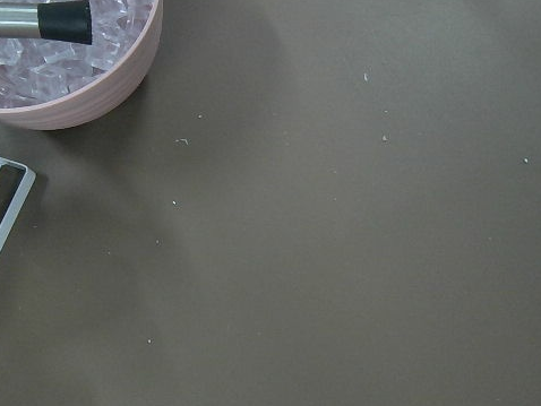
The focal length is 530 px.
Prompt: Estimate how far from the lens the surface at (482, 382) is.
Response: The camera sees the surface at (482, 382) at a depth of 37.6 centimetres.

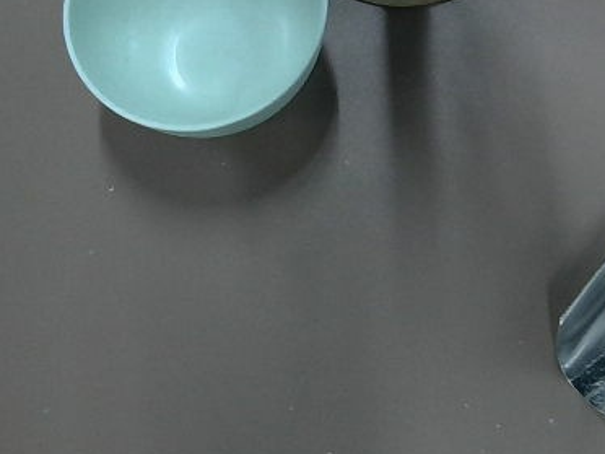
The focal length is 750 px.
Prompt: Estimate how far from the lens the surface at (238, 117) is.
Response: The camera sees the surface at (238, 117) at a depth of 37.3 centimetres.

